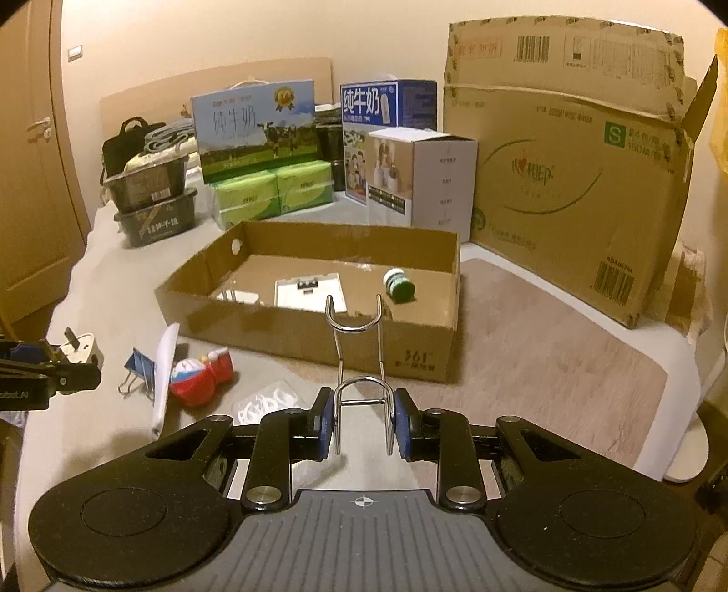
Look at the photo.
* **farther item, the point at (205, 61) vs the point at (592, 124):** The point at (205, 61).
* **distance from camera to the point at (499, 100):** 401 mm.
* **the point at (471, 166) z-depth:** 488 mm.
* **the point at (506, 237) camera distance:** 499 mm.
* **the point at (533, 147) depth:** 390 mm.
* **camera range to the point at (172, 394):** 300 mm.
